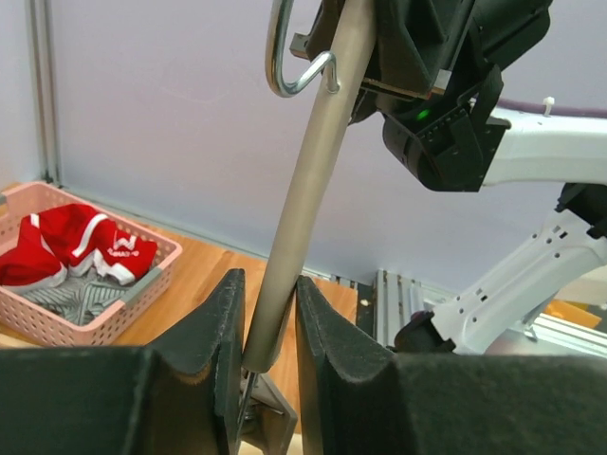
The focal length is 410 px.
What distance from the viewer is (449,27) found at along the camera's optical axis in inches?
7.23

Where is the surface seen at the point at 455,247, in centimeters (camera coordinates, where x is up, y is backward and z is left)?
(-3.9, -80.8, -29.2)

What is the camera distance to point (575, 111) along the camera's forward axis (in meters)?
0.365

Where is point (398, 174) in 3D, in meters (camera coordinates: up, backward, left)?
(0.095, -0.750, -0.170)

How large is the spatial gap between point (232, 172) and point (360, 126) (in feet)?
0.855

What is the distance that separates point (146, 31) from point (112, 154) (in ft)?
0.845

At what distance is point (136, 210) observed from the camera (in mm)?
876

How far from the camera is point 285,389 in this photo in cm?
55.4

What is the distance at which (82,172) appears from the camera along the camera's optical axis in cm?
84.8

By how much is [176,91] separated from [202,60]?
3.04 inches

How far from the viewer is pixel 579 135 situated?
0.346m

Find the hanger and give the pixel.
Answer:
(311, 171)

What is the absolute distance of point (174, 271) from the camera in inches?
24.96

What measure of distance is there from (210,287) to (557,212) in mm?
498

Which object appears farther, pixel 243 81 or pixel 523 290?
pixel 243 81

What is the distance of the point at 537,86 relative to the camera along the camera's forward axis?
2.108ft

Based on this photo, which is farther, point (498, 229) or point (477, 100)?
point (498, 229)

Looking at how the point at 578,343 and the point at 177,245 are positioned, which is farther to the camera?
the point at 578,343
